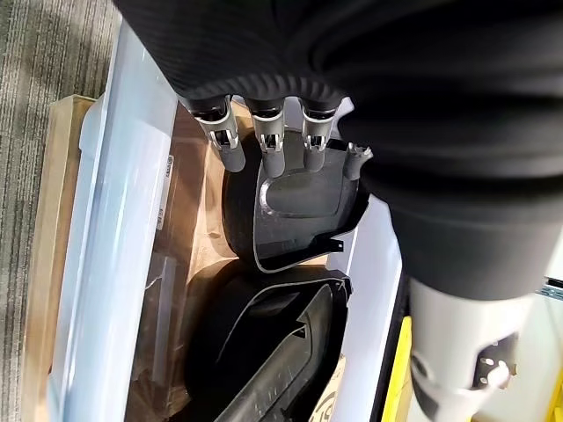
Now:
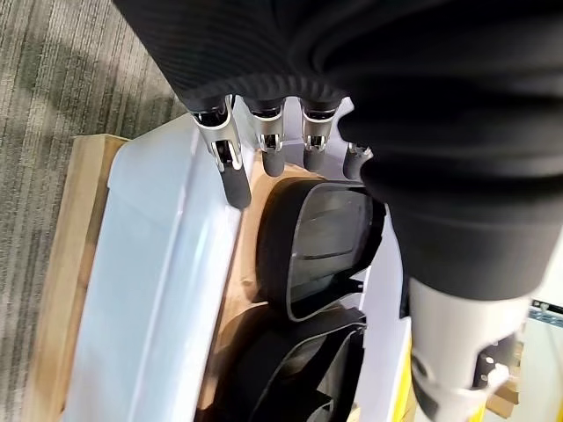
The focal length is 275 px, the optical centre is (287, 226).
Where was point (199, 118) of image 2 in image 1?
on the gripper
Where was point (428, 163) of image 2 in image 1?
on the gripper
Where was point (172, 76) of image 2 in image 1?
on the gripper
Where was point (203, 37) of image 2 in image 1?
on the gripper
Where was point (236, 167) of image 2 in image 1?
moved
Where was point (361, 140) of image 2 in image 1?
on the gripper
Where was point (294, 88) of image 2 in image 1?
on the gripper
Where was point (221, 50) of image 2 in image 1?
on the gripper
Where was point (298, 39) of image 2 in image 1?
on the gripper
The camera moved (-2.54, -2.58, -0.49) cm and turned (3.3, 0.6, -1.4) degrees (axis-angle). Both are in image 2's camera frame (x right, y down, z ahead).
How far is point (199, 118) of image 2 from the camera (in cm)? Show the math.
In image 1: it moves with the camera, so can't triangulate
Depth by eye ≈ 10.8 cm
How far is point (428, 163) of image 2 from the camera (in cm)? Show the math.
In image 1: it moves with the camera, so can't triangulate
Depth by eye ≈ 5.8 cm
